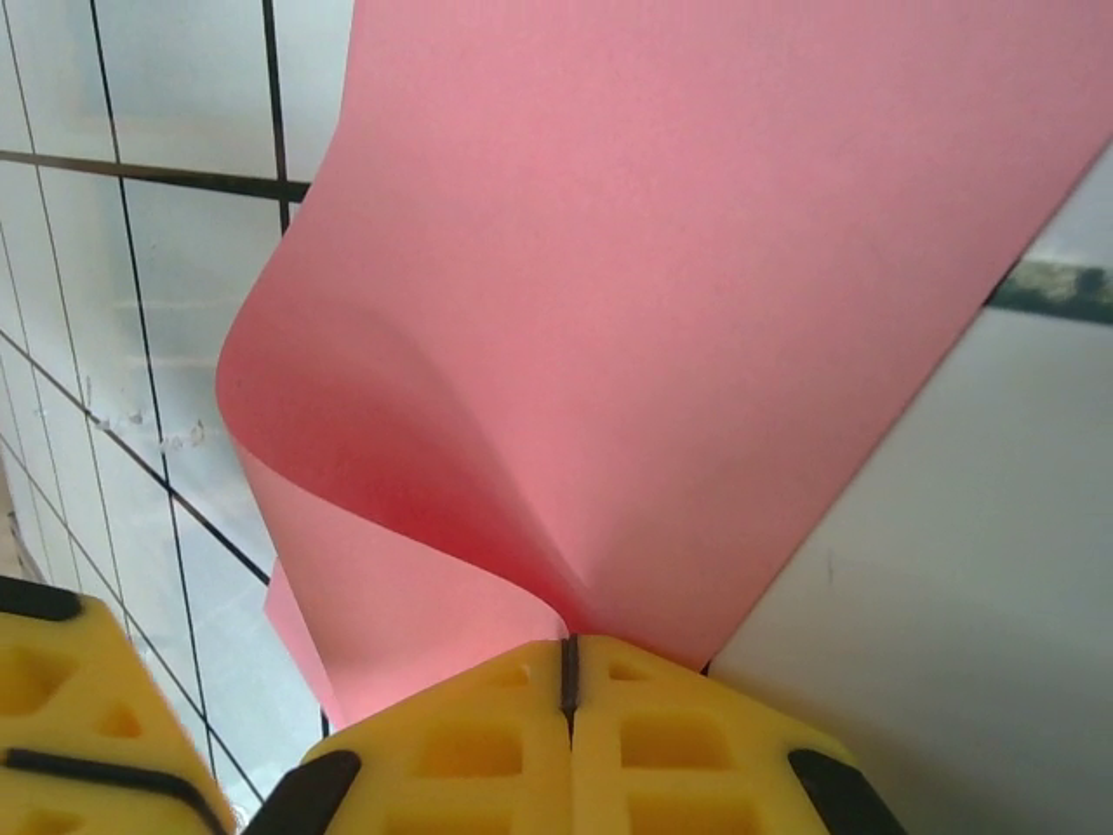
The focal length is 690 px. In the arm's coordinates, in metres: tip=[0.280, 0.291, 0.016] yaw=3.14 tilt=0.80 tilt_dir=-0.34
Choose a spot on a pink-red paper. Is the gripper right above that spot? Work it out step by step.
Pink-red paper: pixel (623, 265)
Spot straight below the gripper: (601, 659)
Gap right in the picture ~ 0.006 m
Gap up in the picture ~ 0.054 m
Picture right, in the arm's axes = (cos(yaw), sin(yaw)) = (cos(3.14), sin(3.14)) = (-1.000, 0.002)
Picture up, in the arm's axes = (-sin(yaw), cos(yaw)) = (-0.002, -1.000)
Move = gap right * picture right + gap up * picture up = 0.006 * (-1.000, 0.002) + 0.054 * (-0.002, -1.000) = (-0.006, -0.054) m
New position = tip + move = (0.280, 0.291) + (-0.006, -0.054) = (0.274, 0.237) m
Distance to move = sqrt((-0.006)**2 + (-0.054)**2) = 0.054 m
Lined up (within 0.02 m)? 0.054 >= 0.02, so no
